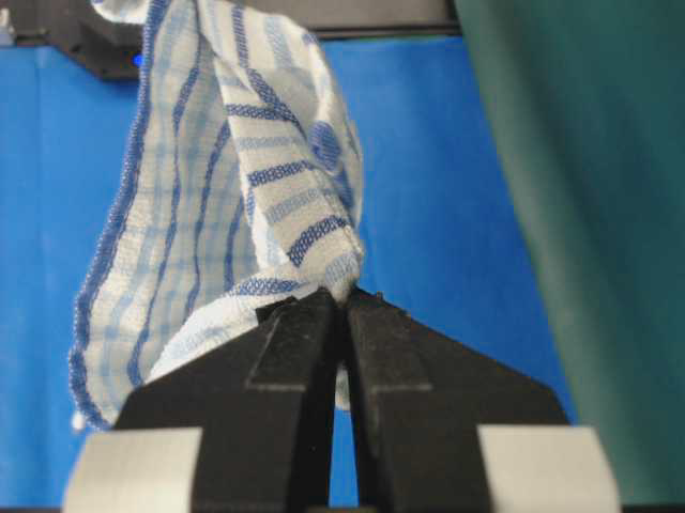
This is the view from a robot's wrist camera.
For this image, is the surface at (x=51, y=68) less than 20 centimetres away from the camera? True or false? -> false
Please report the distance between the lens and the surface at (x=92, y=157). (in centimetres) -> 41.7 centimetres
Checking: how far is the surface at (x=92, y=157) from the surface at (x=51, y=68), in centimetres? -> 6.3 centimetres
